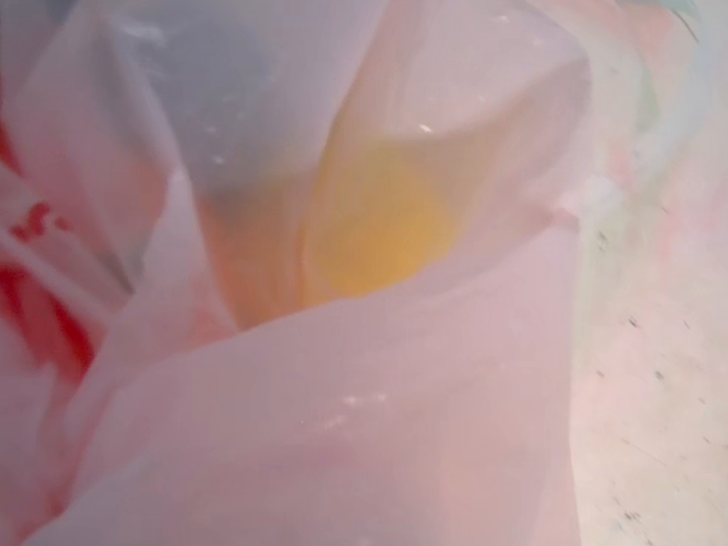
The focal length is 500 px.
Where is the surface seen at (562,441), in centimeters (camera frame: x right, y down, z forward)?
(8.6, 6.8, 20.2)

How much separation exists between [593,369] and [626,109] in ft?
0.36

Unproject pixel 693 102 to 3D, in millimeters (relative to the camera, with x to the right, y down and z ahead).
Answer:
(155, -74, 235)

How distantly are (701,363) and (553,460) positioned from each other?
3.47 inches

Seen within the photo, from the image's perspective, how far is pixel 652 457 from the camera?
0.687 feet

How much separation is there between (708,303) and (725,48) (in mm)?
115

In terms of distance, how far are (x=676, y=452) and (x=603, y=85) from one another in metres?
0.16

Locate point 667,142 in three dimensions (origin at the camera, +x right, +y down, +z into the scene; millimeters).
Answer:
(141, -56, 230)

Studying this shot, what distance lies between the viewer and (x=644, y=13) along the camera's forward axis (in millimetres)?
235

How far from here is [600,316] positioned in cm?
21.3

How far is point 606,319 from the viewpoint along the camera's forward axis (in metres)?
0.21

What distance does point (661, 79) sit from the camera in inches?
9.16

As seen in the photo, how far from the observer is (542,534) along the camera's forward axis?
0.20 meters

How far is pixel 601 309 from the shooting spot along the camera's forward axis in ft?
0.70

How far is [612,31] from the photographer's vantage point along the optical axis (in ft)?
0.76

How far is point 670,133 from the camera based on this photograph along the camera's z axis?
230 mm
